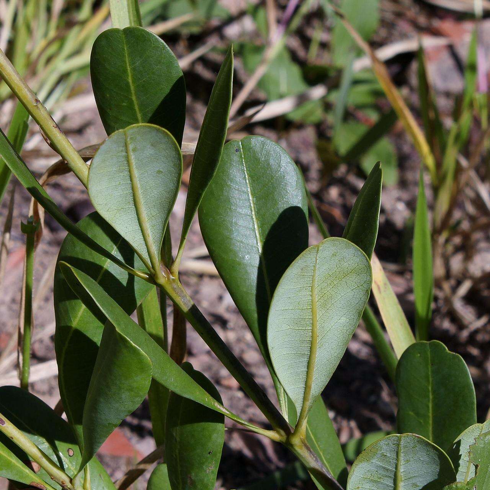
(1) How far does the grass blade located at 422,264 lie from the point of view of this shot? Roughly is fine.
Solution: ~14 inches
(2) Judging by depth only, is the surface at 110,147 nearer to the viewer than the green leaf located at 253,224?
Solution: Yep
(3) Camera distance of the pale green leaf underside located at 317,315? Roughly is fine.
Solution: ~8 inches
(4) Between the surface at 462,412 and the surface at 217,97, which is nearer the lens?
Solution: The surface at 217,97
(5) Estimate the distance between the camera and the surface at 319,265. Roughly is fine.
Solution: ~8 inches
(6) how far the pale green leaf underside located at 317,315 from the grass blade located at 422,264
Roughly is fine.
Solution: ~6 inches
